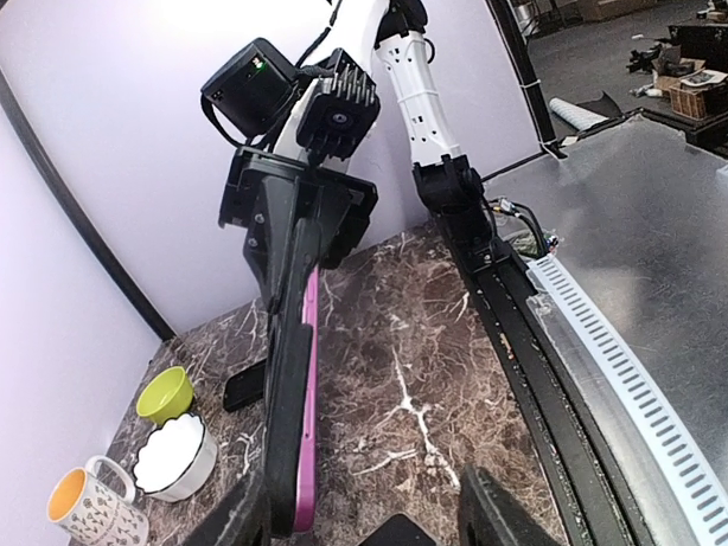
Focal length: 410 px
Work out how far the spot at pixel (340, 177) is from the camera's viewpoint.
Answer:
around 26.2 centimeters
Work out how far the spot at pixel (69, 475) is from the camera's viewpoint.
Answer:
around 38.6 centimeters
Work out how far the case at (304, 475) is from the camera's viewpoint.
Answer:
around 12.7 centimeters
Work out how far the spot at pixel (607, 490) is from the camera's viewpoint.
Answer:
around 25.0 centimeters
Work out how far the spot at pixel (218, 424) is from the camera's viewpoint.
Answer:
around 54.8 centimeters
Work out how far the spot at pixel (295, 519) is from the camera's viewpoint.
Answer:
around 11.9 centimeters
